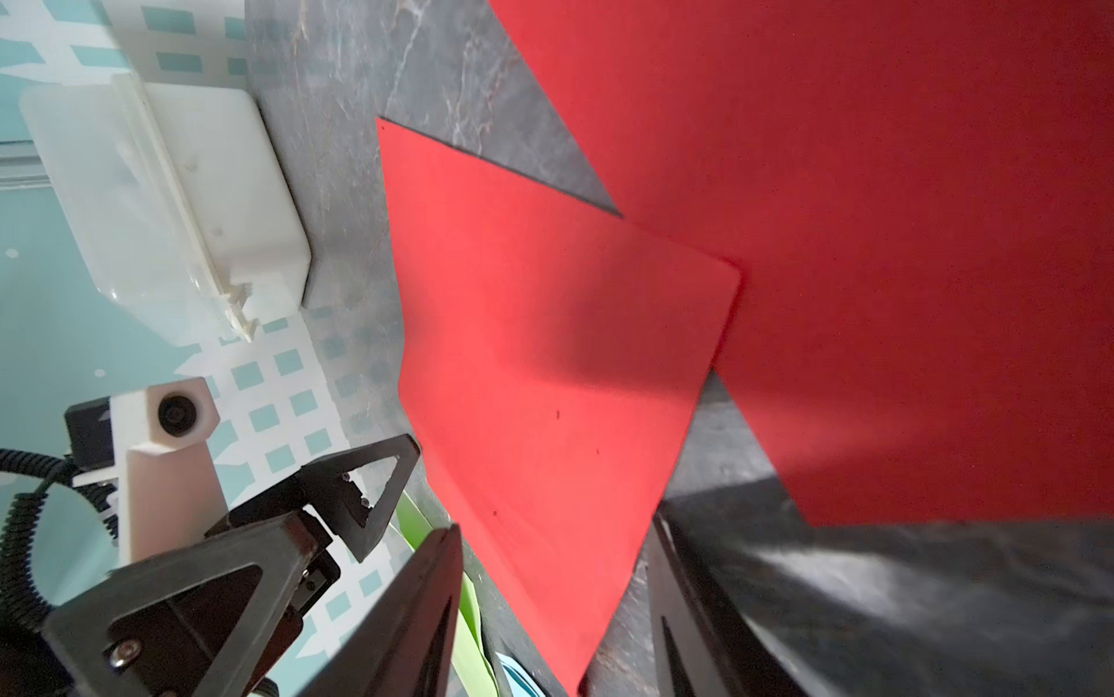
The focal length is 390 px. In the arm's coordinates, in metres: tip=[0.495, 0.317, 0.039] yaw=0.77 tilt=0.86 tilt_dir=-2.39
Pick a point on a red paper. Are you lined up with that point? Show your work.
Red paper: pixel (566, 318)
Going straight down, the gripper lands at: (614, 506)
Offset right in the image ≈ -0.019 m
Offset up in the image ≈ 0.048 m
Image right, in the arm's axes = (cos(yaw), sin(yaw)) = (cos(0.77), sin(0.77)) = (0.718, 0.696)
Image up, in the arm's axes = (-sin(yaw), cos(yaw)) = (-0.696, 0.718)
Move = offset right × image right + offset up × image up = -0.019 × (0.718, 0.696) + 0.048 × (-0.696, 0.718) = (-0.047, 0.021) m
Goal = tip + move = (0.495, 0.317) + (-0.047, 0.021) = (0.448, 0.338) m
Length of the move = √((-0.047)² + 0.021²) = 0.051 m
Lined up (within 0.02 m)? 0.051 ≥ 0.02, so no
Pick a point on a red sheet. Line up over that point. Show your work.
Red sheet: pixel (872, 148)
Going straight down, the gripper lands at: (614, 506)
Offset right in the image ≈ 0.035 m
Offset up in the image ≈ 0.086 m
Image right, in the arm's axes = (cos(yaw), sin(yaw)) = (cos(0.77), sin(0.77)) = (0.718, 0.696)
Image up, in the arm's axes = (-sin(yaw), cos(yaw)) = (-0.696, 0.718)
Move = offset right × image right + offset up × image up = 0.035 × (0.718, 0.696) + 0.086 × (-0.696, 0.718) = (-0.035, 0.086) m
Goal = tip + move = (0.495, 0.317) + (-0.035, 0.086) = (0.460, 0.403) m
Length of the move = √((-0.035)² + 0.086²) = 0.093 m
Already lined up (within 0.02 m)? 0.093 ≥ 0.02, so no
